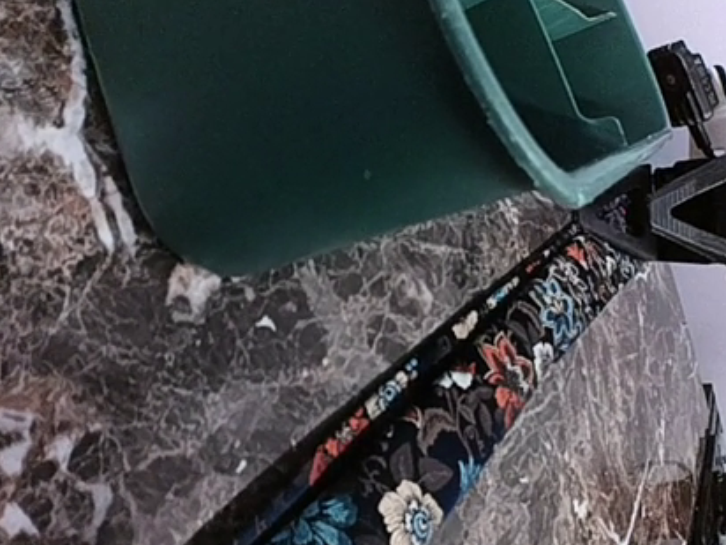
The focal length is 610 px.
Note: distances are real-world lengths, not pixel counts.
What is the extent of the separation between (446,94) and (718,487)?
604 millimetres

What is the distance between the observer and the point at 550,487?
0.24m

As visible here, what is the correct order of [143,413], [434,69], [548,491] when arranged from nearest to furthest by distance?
[434,69], [143,413], [548,491]

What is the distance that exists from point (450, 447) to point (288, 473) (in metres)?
0.05

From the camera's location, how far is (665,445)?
424mm

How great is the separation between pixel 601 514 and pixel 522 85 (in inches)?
8.97

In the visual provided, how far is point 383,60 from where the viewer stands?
7.5 cm

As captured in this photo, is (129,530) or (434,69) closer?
(434,69)

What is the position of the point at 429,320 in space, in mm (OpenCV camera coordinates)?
(22, 16, 202)

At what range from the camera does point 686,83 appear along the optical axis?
33.2 cm

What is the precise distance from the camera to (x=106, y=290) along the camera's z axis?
0.11 m

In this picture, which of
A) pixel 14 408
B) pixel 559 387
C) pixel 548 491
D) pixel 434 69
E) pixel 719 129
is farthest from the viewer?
pixel 719 129

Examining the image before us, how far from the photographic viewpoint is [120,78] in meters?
0.11

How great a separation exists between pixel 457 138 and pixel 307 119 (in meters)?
0.02

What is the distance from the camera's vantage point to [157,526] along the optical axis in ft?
0.35

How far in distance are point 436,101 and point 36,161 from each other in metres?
0.08

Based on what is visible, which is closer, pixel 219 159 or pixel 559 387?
pixel 219 159

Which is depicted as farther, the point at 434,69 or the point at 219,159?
the point at 219,159

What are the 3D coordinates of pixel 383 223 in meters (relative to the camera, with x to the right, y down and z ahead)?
(0.003, -0.008, 0.098)

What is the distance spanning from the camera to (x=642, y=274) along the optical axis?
492 mm

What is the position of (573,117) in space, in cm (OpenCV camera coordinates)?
(6.2, -4.6, 16.8)

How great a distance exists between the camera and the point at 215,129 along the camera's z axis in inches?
3.85

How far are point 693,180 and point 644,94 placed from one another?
7.2 centimetres
